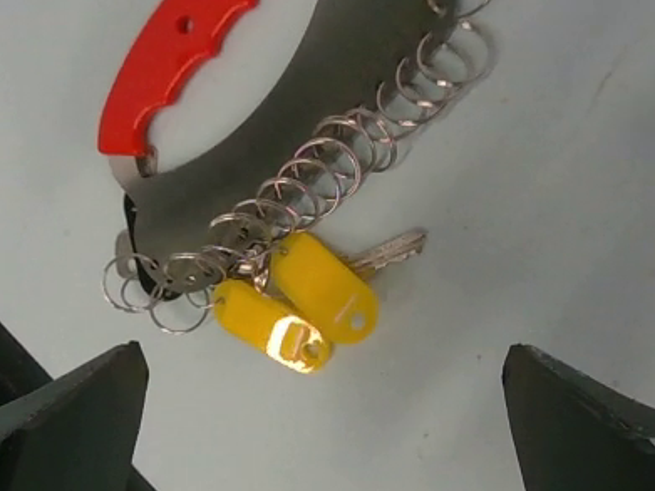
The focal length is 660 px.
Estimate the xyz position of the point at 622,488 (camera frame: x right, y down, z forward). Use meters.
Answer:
(0.041, 0.034, 0.088)

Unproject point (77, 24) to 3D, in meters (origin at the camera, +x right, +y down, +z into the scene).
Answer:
(-0.100, -0.089, 0.268)

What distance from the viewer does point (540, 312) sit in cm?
20.6

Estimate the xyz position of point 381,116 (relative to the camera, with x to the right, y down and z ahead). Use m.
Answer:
(0.018, -0.043, 0.222)

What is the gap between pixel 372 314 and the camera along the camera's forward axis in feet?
0.732

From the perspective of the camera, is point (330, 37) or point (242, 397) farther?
point (242, 397)

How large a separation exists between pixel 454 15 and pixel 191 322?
0.477 ft

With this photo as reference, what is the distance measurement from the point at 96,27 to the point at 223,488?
190 mm

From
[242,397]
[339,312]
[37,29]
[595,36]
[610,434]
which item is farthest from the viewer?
[37,29]

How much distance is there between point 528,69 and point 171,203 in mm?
136

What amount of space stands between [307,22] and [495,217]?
0.093 m

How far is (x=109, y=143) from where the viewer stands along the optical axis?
26.2 centimetres

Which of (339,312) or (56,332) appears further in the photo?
(56,332)

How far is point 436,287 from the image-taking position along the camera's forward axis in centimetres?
21.8

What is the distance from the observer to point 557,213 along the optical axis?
0.666ft

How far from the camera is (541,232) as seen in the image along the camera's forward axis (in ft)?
0.672

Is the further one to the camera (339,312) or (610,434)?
(339,312)

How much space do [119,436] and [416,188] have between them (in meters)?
0.128

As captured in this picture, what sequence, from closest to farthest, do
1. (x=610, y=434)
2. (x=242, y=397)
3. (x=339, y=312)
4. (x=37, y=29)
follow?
(x=610, y=434) → (x=339, y=312) → (x=242, y=397) → (x=37, y=29)

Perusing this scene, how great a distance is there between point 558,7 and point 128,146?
0.162 meters

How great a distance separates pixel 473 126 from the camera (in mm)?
211

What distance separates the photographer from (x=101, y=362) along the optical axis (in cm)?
12.8

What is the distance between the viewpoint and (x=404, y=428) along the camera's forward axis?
0.737 ft
